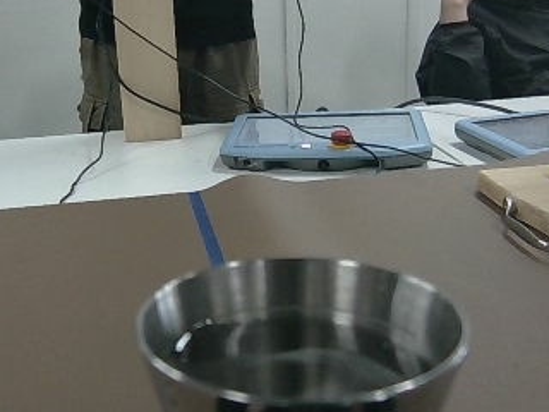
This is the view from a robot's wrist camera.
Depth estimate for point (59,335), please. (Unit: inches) 18.6
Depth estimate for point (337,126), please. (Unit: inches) 48.4
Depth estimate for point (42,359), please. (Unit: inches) 17.6
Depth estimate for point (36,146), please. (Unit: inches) 51.1
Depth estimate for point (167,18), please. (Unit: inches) 49.2
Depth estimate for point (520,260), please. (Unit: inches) 21.9
